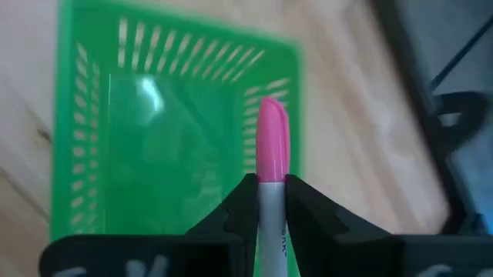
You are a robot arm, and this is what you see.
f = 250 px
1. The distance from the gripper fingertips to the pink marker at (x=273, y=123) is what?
Looks like 2.6cm.
